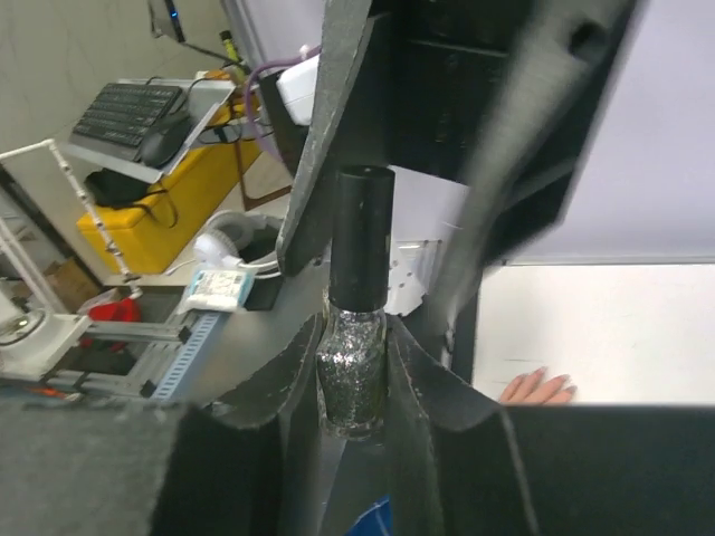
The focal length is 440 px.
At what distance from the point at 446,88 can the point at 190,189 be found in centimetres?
268.7

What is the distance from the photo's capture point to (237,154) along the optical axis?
288.9cm

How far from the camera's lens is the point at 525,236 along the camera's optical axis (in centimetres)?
14.2

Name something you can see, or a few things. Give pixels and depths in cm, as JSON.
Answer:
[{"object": "tall black cap", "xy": [362, 240], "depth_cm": 10.5}, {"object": "silver-glitter polish bottle", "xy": [353, 380], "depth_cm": 10.7}, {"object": "nails", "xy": [542, 372], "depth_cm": 60.9}]

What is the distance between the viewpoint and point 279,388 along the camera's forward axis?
85 millimetres

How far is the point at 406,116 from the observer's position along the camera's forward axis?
170mm

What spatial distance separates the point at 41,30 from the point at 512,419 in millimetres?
2946

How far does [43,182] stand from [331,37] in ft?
8.66

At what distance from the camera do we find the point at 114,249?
2.30 meters

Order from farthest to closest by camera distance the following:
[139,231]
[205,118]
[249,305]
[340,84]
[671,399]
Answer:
[139,231] → [249,305] → [205,118] → [671,399] → [340,84]

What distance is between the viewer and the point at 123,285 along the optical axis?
2406 mm

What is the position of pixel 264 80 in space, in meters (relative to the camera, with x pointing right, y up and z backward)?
(-0.095, 0.193, -0.435)

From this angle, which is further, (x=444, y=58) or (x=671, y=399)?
(x=671, y=399)

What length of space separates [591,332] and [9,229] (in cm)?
256.5

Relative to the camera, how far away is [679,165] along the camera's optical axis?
26.49 inches

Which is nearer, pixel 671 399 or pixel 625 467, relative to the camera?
pixel 625 467

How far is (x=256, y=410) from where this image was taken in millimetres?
72

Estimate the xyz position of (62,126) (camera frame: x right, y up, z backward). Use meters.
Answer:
(-1.559, 0.770, -2.263)
